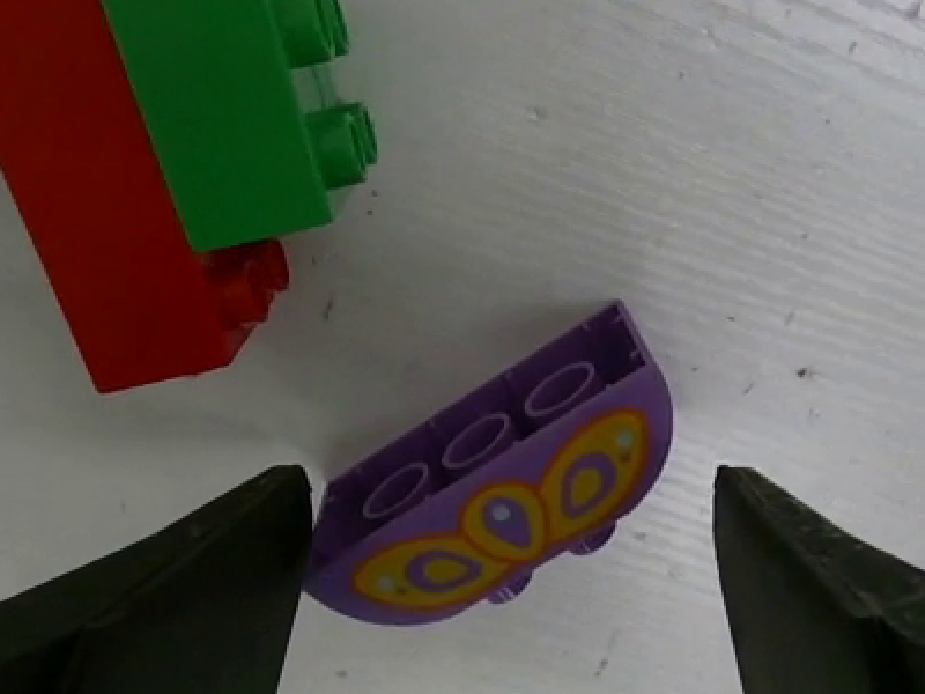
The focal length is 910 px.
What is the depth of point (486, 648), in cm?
18.2
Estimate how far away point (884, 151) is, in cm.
15.0
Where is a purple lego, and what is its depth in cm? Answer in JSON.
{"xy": [526, 473], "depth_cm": 13.4}
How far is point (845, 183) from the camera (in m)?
0.151
